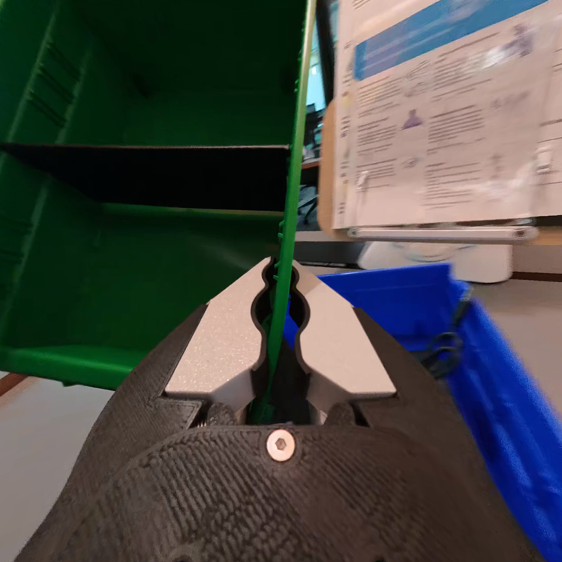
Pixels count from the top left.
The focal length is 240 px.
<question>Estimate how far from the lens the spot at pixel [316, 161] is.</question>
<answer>~160.2 centimetres.</answer>
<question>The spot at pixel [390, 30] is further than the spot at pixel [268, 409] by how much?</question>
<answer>~21.2 centimetres.</answer>
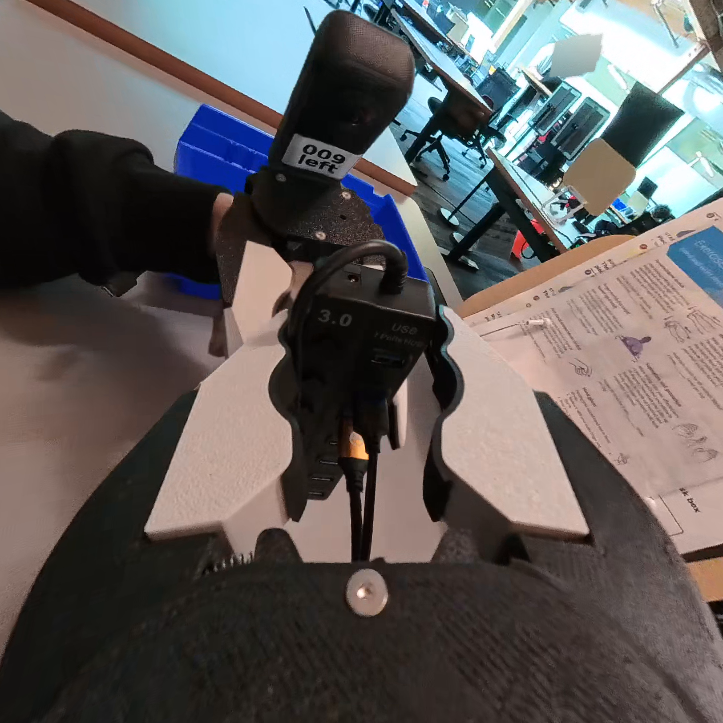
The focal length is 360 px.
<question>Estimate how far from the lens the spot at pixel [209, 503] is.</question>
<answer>~6.7 centimetres.</answer>
